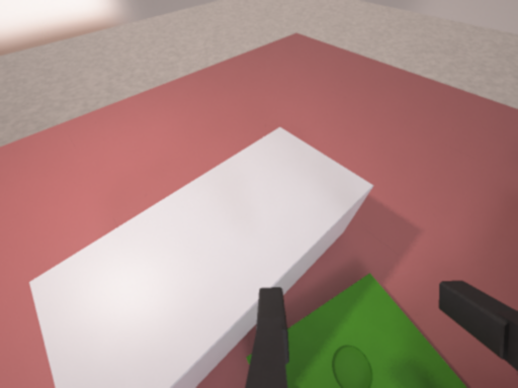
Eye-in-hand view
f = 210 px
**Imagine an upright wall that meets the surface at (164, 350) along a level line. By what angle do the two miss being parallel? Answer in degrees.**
90

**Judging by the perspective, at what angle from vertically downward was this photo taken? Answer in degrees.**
36

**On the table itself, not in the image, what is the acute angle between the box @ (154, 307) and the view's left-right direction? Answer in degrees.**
42

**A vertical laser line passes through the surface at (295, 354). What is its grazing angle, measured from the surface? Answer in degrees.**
90

